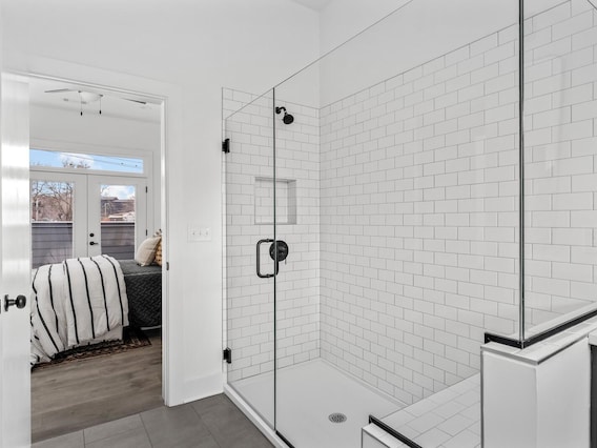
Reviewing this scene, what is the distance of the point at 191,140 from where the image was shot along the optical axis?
2.52m

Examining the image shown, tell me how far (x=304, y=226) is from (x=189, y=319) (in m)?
1.04

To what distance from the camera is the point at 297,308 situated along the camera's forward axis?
2.29 m

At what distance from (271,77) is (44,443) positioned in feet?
9.07

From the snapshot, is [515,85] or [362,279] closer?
[515,85]

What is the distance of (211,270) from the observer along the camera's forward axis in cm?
261

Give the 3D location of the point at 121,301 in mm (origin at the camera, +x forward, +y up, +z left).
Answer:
(3667, -763, 1745)

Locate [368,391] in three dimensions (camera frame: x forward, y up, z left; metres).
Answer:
(1.76, -0.82, -0.34)

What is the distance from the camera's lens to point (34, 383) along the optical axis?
283cm

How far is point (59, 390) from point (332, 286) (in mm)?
2174

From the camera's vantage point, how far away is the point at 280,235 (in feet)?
7.52

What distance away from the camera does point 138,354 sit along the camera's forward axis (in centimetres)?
337

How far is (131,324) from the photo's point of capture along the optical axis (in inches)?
156

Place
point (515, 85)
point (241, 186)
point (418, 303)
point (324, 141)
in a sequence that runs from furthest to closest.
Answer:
1. point (241, 186)
2. point (324, 141)
3. point (418, 303)
4. point (515, 85)

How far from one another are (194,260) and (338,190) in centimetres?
114

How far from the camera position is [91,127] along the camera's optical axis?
5687mm

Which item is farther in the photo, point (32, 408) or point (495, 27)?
point (32, 408)

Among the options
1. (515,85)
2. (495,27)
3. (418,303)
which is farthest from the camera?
(418,303)

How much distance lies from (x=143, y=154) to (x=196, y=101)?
13.3 feet

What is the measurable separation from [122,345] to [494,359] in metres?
3.57

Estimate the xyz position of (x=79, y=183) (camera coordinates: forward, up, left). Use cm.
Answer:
(575, 62, 337)

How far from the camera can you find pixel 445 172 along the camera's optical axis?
1.53 metres

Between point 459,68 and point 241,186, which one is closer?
point 459,68
